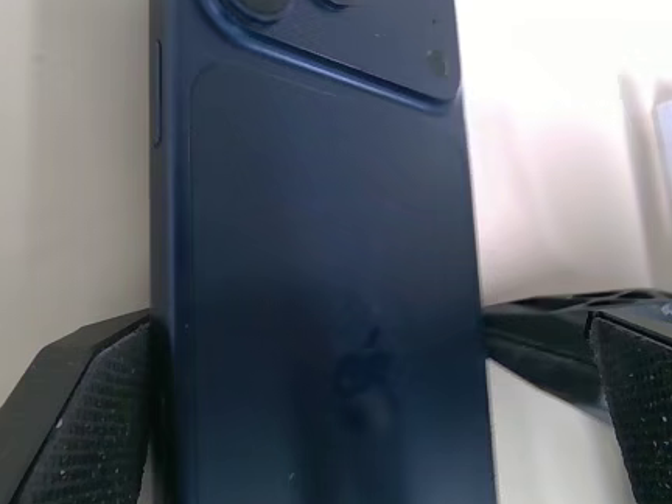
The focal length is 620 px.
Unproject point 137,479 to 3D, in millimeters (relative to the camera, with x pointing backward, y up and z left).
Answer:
(-81, -31, 27)

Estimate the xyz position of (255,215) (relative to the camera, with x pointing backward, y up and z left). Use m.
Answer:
(-0.096, 0.006, 0.013)

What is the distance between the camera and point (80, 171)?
0.330 feet

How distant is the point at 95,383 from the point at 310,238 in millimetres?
46

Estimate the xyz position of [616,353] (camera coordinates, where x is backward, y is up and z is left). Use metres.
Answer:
(-0.093, -0.016, -0.043)

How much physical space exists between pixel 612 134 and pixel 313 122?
146mm

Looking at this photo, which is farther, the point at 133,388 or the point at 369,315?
the point at 369,315

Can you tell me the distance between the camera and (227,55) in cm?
9.7

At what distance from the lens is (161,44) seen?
9.5cm

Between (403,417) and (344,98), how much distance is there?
0.059 metres

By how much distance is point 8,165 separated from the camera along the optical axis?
9.4 cm

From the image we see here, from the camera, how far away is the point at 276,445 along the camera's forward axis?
94 millimetres

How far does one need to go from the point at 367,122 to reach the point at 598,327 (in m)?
0.055

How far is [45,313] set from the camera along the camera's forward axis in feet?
0.308

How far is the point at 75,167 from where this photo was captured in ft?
0.329

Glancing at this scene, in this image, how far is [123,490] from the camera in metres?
0.076

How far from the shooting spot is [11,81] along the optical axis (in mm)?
96

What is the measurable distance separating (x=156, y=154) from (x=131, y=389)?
0.036 m

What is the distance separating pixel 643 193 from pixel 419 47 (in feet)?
0.433

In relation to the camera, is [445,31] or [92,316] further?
[445,31]

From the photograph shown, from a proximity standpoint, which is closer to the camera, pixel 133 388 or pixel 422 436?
pixel 133 388
